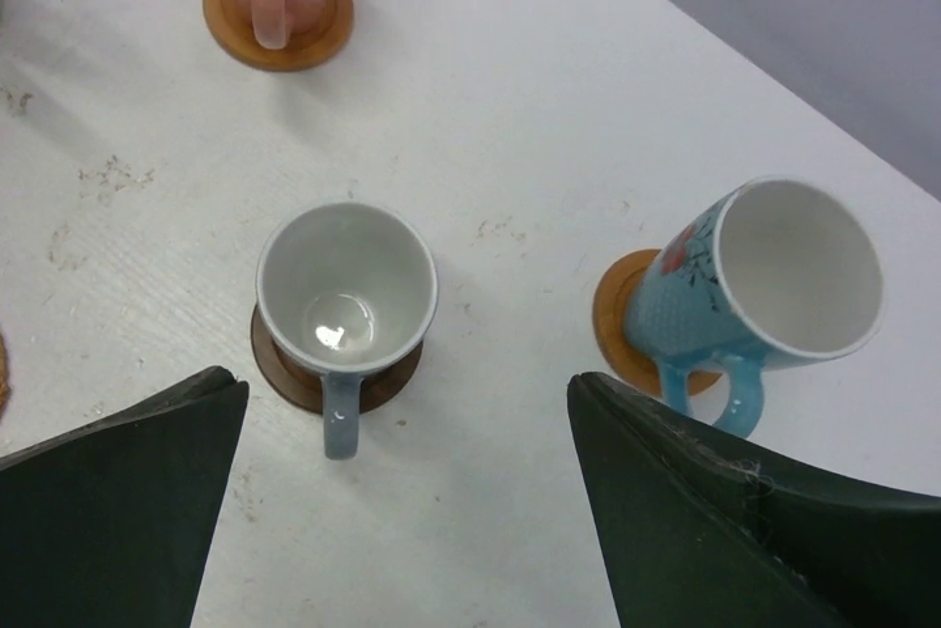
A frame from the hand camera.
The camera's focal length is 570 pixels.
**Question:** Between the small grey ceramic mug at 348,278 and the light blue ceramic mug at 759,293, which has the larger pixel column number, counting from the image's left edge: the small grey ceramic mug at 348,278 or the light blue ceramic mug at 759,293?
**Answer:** the light blue ceramic mug

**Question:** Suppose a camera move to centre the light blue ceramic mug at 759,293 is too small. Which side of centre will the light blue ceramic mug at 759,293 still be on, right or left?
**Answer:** right

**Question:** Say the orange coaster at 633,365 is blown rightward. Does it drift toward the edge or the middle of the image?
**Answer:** the edge

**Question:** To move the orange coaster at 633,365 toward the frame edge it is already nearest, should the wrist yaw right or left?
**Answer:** left

